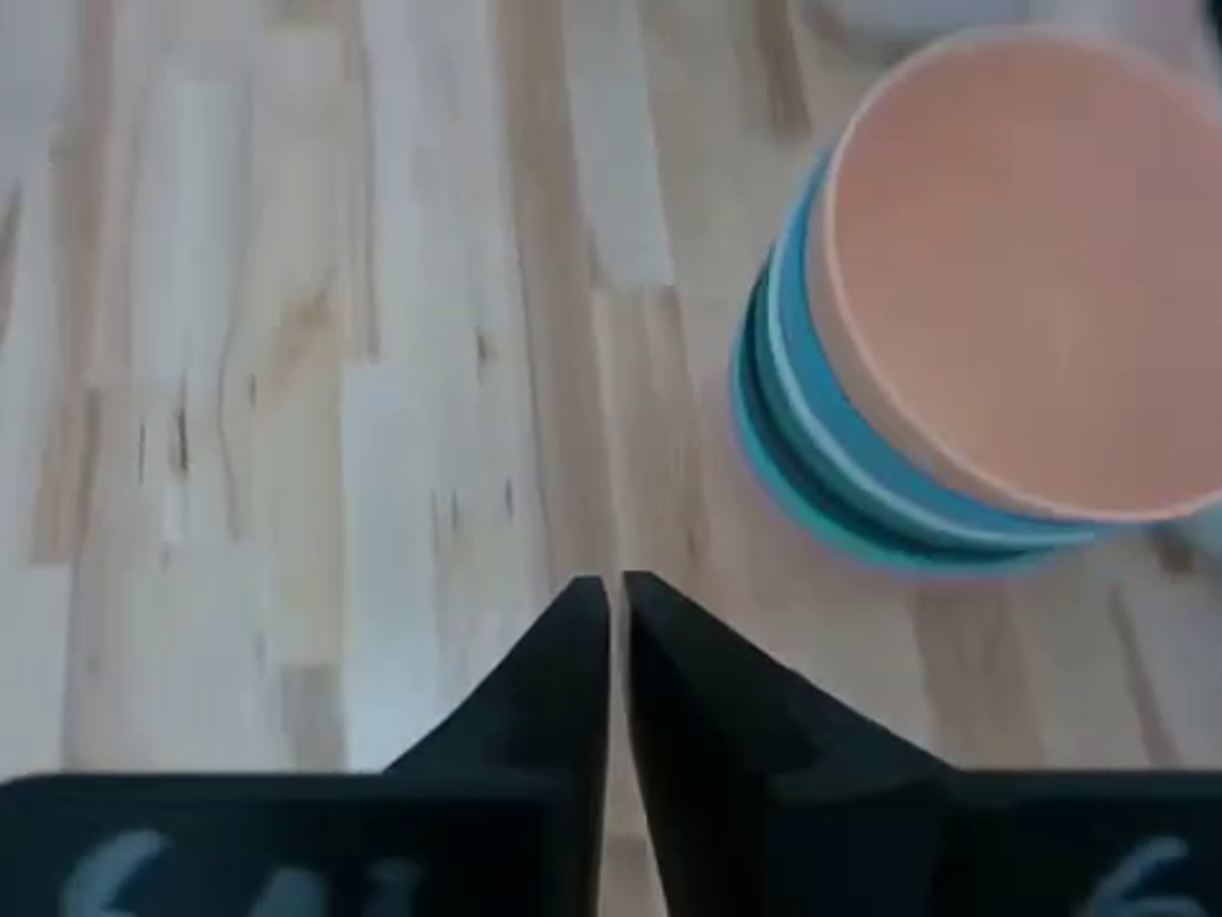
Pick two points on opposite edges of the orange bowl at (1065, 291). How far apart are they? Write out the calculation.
Physical size ~ 14.2 cm
Opposite edges: (1001, 506), (1139, 58)
Size in pixels = sqrt((1139 - 1001)**2 + (506 - 58)**2) = 469 px
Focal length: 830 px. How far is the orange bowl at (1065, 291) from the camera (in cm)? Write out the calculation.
Distance from the camera = focal length * physical size / size in pixels = 830 * 14.2 / 469 = 25.1 cm
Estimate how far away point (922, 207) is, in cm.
26.6
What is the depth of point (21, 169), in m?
0.458
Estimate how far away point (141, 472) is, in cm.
40.8
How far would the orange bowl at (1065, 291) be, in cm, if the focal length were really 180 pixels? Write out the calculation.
Distance from the camera = focal length * physical size / size in pixels = 180 * 14.2 / 469 = 5.4 cm
